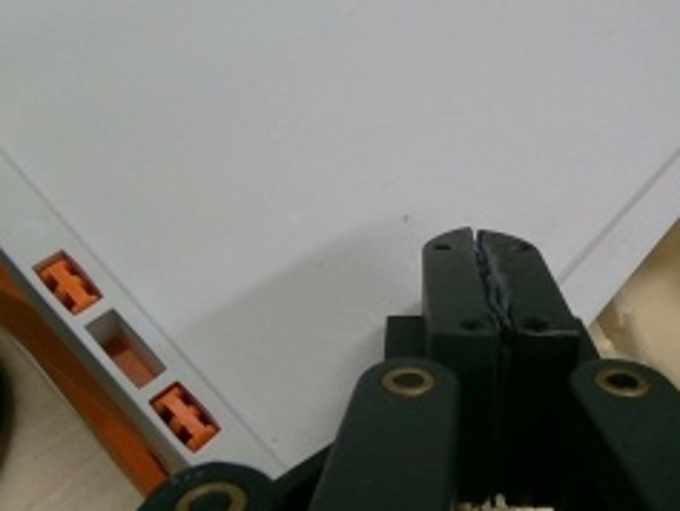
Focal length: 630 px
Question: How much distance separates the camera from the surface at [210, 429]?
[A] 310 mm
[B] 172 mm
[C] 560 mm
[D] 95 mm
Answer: D

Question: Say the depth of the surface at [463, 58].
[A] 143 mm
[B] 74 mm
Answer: A

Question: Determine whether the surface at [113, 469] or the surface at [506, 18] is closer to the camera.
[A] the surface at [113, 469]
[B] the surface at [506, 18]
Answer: B

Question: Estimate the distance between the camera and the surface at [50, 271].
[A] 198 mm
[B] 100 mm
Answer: B

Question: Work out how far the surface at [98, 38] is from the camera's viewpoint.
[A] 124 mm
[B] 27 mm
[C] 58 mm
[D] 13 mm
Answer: A

